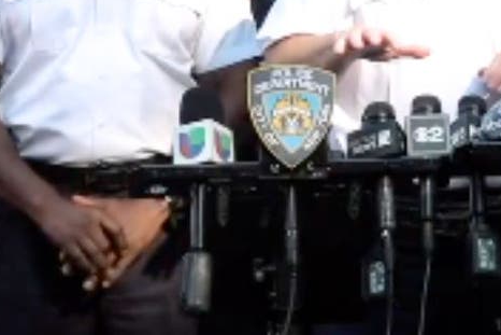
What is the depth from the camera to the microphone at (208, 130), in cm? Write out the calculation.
Opposite edges: (204, 87), (204, 164)
Actual size across the line of sight ≈ 17.3 cm
Size in pixels = 164 - 87 = 77 px
Focal length ≈ 2630 px
Distance from the camera = focal length · actual size / size in pixels = 2630 · 17.3 / 77 = 590.9 cm
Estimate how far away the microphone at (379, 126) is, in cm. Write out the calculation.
Opposite edges: (347, 137), (405, 137)
Actual size across the line of sight ≈ 13.0 cm
Size in pixels = 405 - 347 = 58 px
Distance from the camera = focal length · actual size / size in pixels = 2630 · 13.0 / 58 = 589.5 cm
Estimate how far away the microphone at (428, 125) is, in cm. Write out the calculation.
Opposite edges: (428, 95), (428, 157)
Actual size across the line of sight ≈ 13.9 cm
Size in pixels = 157 - 95 = 62 px
Distance from the camera = focal length · actual size / size in pixels = 2630 · 13.9 / 62 = 589.6 cm
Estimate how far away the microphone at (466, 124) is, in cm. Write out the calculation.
Opposite edges: (475, 95), (457, 148)
Actual size across the line of sight ≈ 12.6 cm
Size in pixels = √((475 - 457)² + (148 - 95)²) = 56 px
Distance from the camera = focal length · actual size / size in pixels = 2630 · 12.6 / 56 = 591.8 cm
